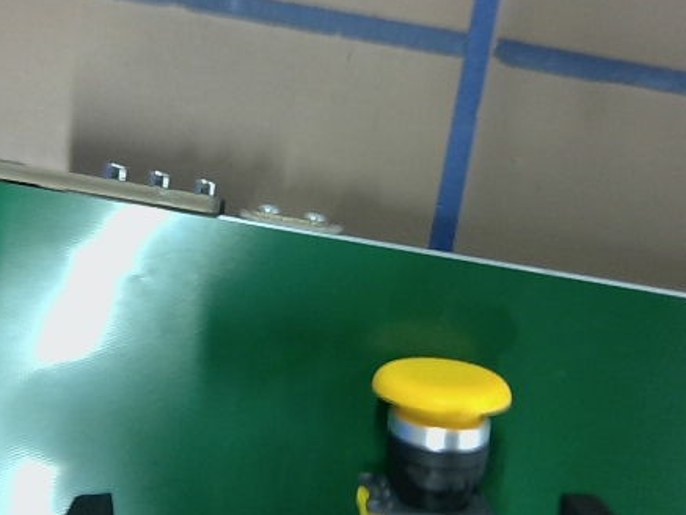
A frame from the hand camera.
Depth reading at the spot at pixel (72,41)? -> 30 cm
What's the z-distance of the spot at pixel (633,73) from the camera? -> 32 cm
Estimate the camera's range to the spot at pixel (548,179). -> 32 cm
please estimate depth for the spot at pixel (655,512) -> 27 cm
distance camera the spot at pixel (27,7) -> 30 cm
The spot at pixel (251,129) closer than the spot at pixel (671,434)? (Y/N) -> N
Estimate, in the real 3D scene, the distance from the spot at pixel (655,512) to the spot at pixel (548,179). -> 14 cm
